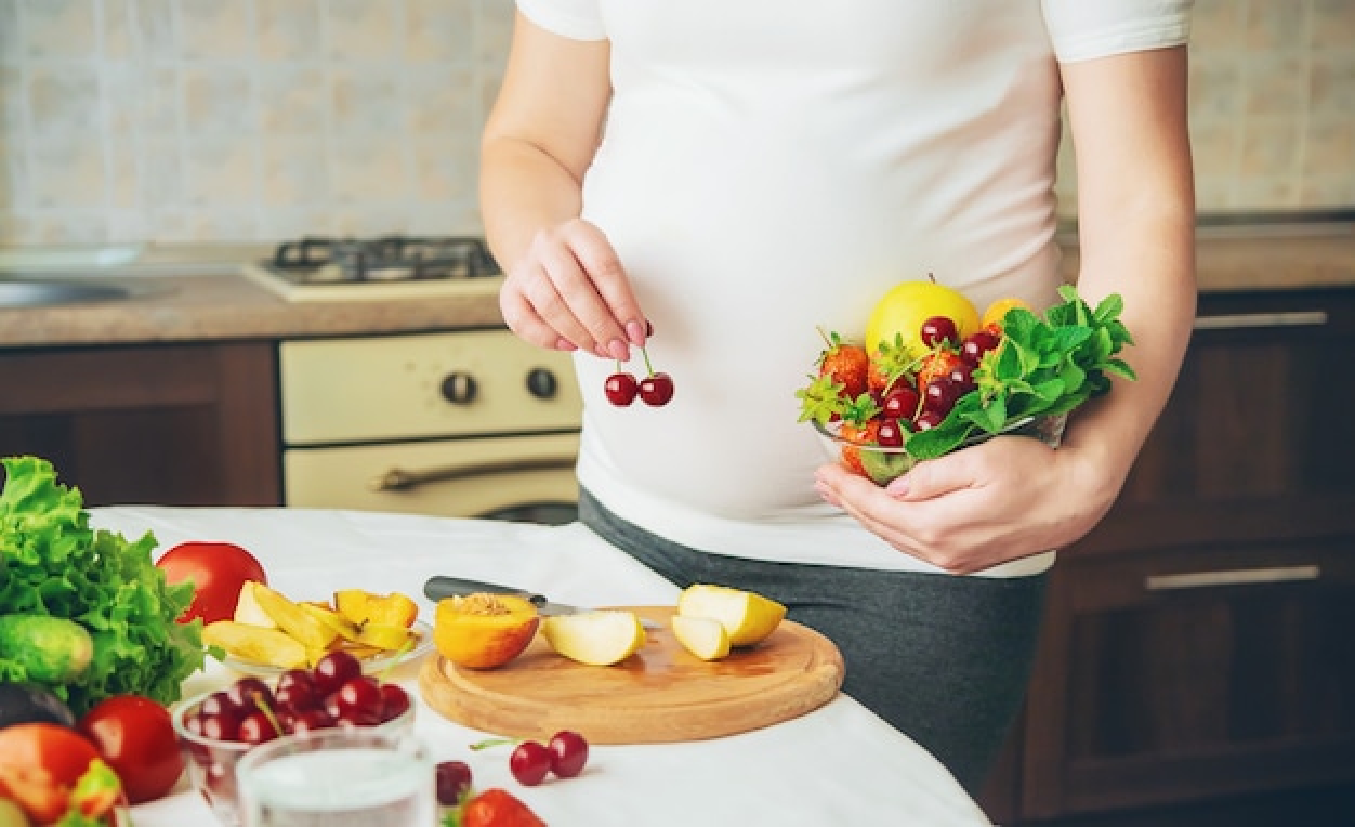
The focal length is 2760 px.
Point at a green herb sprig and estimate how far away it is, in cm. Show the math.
Pixel: (1035, 371)
Edge pixels: (910, 453), (1122, 310)
Apparent size = √((1122 - 910)² + (453 - 310)²) = 256 px
Actual size ≈ 16.4 cm
Distance = focal length × actual size / apparent size = 2760 × 16.4 / 256 = 176.8 cm
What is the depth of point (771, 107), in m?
2.122
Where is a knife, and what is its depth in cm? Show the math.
Pixel: (498, 589)
Edge pixels: (425, 583), (656, 624)
Apparent size = √((656 - 425)² + (624 - 583)²) = 235 px
Actual size ≈ 17.1 cm
Distance = focal length × actual size / apparent size = 2760 × 17.1 / 235 = 200.8 cm
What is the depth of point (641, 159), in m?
2.201
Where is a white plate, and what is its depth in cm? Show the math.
Pixel: (366, 663)
Edge pixels: (230, 667), (431, 646)
Apparent size = √((431 - 230)² + (667 - 646)²) = 202 px
Actual size ≈ 13.4 cm
Distance = focal length × actual size / apparent size = 2760 × 13.4 / 202 = 183.1 cm
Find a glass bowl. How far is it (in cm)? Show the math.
Pixel: (905, 462)
Edge pixels: (830, 457), (1061, 429)
Apparent size = √((1061 - 830)² + (457 - 429)²) = 233 px
Actual size ≈ 15.4 cm
Distance = focal length × actual size / apparent size = 2760 × 15.4 / 233 = 182.4 cm
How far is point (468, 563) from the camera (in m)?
2.133
